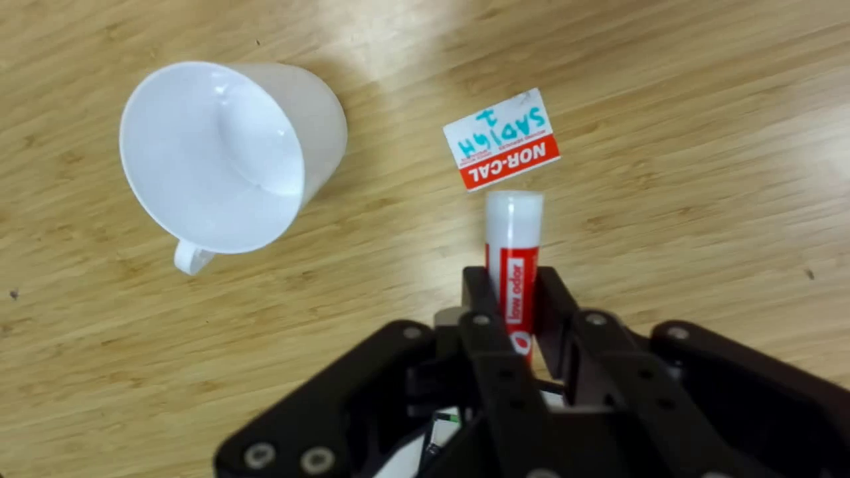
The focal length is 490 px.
Prompt: Ignoring how they appear in the image, which is smaller: the paper label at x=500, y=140 or the white mug?
Response: the paper label

Prompt: In the photo, is the white mug further right or further left than the paper label?
Response: left

